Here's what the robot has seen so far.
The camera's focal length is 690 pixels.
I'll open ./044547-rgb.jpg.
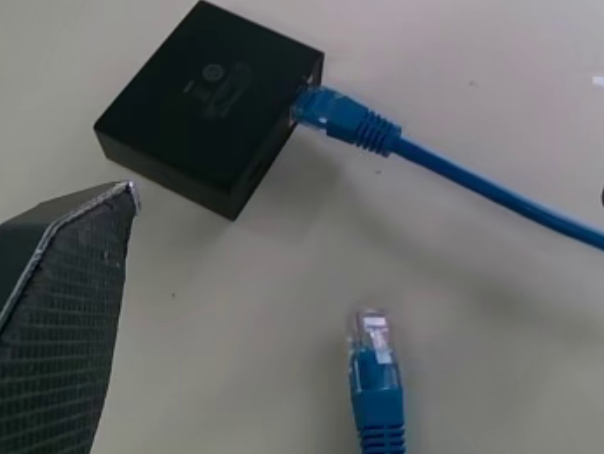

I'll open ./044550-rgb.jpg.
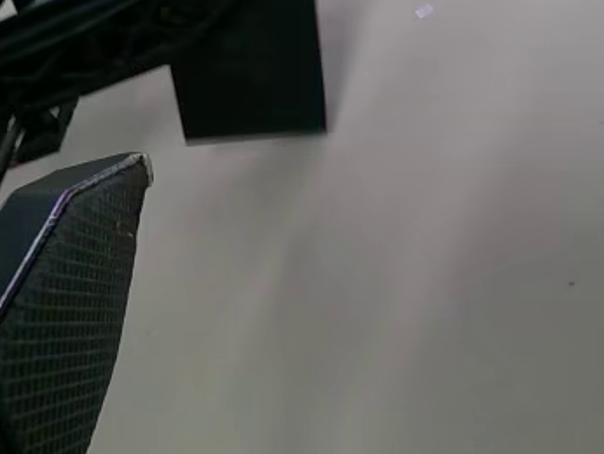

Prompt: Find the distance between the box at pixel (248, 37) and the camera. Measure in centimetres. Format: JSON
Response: {"estimate_cm": 18.3}

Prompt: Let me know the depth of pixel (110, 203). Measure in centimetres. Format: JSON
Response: {"estimate_cm": 8.9}

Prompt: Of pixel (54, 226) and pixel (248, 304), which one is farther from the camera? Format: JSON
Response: {"estimate": "pixel (248, 304)"}

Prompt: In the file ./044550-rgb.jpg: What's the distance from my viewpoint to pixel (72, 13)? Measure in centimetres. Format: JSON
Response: {"estimate_cm": 17.0}

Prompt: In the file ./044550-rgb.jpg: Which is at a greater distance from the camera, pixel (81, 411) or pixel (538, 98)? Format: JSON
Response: {"estimate": "pixel (538, 98)"}

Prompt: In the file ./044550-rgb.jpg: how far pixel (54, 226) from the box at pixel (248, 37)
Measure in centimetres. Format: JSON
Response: {"estimate_cm": 12.1}

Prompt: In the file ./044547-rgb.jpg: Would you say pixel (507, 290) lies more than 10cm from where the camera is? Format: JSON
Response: {"estimate": true}

